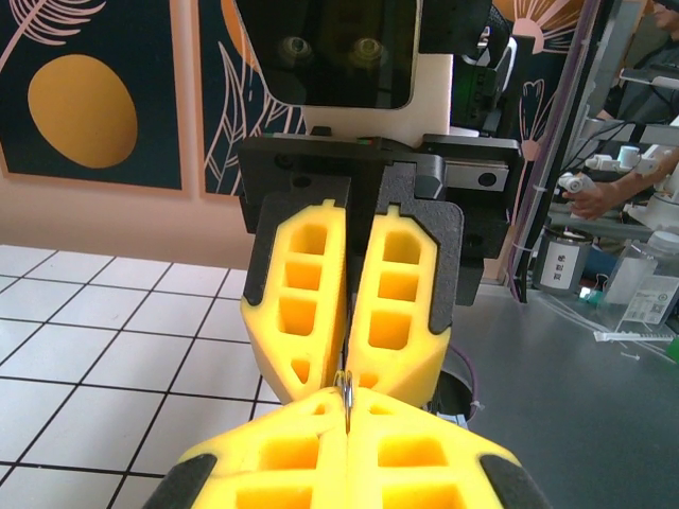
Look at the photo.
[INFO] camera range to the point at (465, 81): 233 mm.
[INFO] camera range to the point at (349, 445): 67 mm.
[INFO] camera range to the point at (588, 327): 674 mm.
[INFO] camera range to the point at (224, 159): 716 mm.
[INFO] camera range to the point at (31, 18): 629 mm.
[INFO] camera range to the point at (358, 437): 70 mm.
